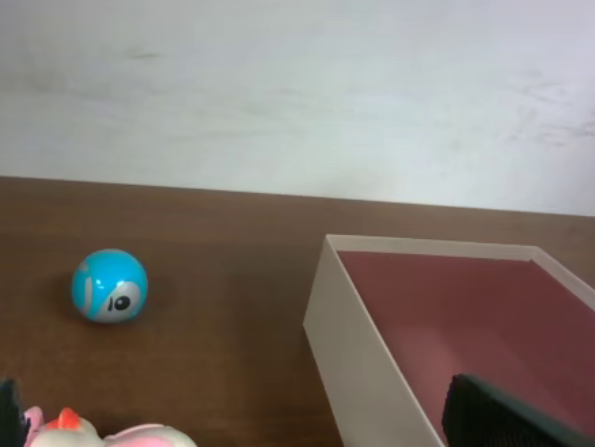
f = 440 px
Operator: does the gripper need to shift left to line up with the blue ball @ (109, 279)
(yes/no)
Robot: Yes
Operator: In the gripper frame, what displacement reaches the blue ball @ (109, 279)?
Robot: Left by 9.8 cm; down by 9.8 cm; forward by 21.6 cm
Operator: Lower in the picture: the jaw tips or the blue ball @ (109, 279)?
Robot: The jaw tips
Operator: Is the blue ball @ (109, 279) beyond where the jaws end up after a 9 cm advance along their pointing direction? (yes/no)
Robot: Yes
